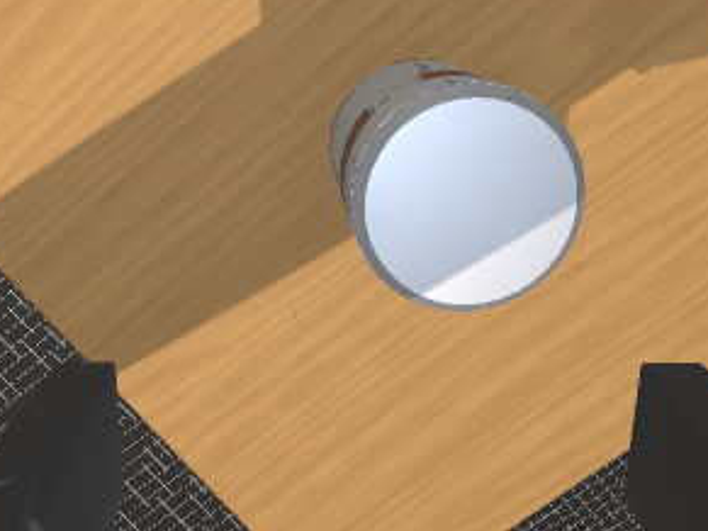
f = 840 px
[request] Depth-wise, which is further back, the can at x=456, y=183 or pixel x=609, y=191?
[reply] pixel x=609, y=191
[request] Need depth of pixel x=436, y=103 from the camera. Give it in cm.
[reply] 25.4 cm
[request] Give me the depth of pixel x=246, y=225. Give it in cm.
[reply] 37.3 cm
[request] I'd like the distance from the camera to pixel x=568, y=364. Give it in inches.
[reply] 16.1 in
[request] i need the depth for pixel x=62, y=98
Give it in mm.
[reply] 348 mm
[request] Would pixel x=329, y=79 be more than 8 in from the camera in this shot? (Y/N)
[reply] Y
